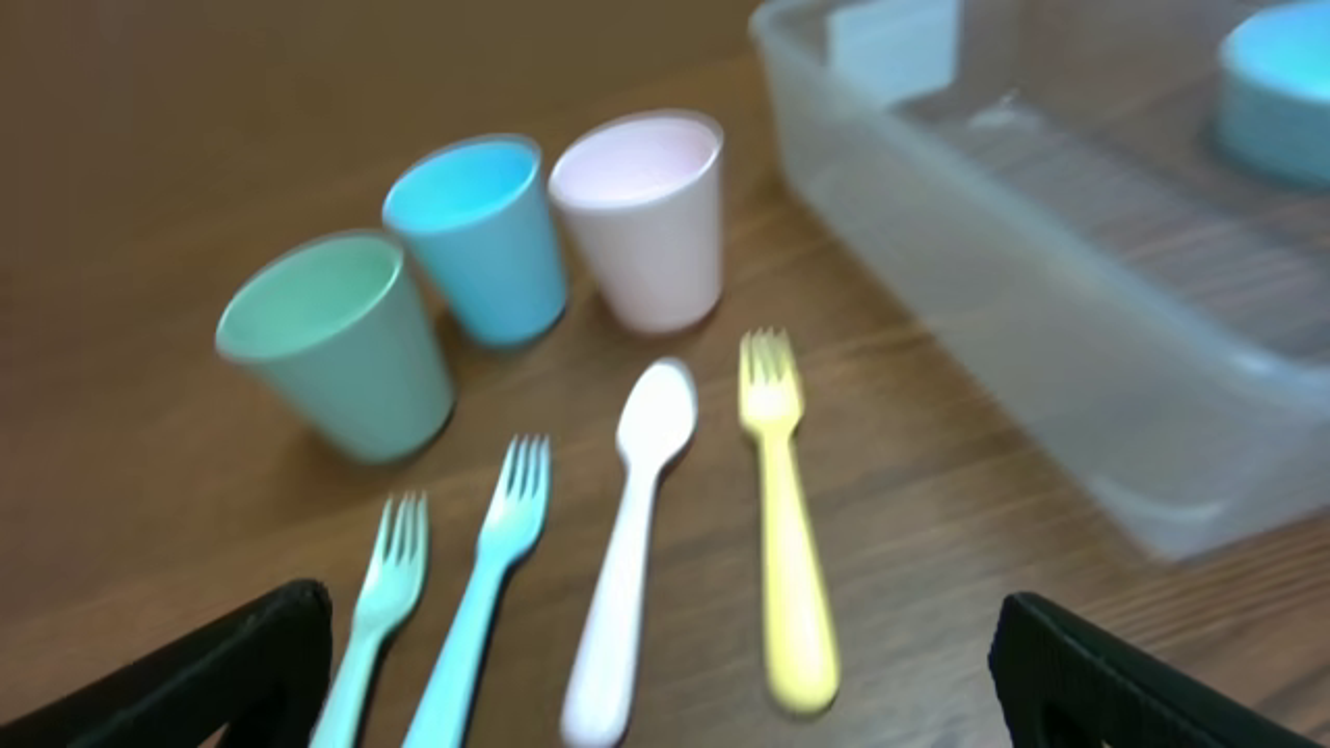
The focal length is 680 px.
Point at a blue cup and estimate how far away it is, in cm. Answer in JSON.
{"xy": [487, 260], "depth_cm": 31.3}
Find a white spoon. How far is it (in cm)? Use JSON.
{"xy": [657, 418], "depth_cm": 29.3}
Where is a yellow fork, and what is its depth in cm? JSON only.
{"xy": [801, 653], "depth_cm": 21.2}
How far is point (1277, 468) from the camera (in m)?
0.175
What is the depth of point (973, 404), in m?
0.277
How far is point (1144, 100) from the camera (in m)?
0.346
